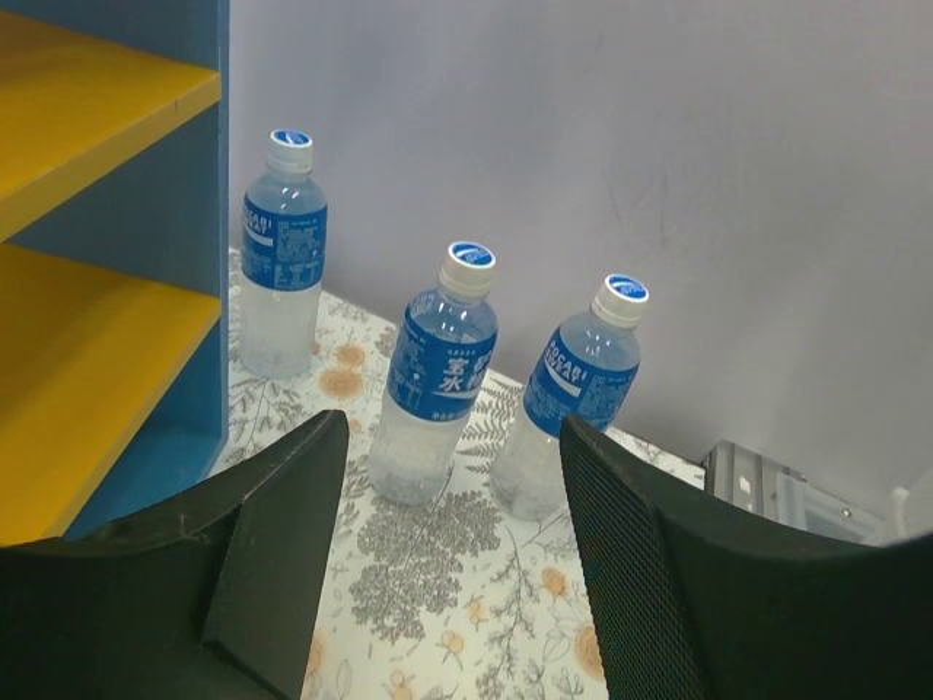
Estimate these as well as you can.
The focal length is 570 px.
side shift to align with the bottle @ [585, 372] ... Right by 84mm.
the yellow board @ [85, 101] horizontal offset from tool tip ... Left by 138mm.
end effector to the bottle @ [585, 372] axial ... 144mm.
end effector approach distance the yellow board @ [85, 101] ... 125mm.
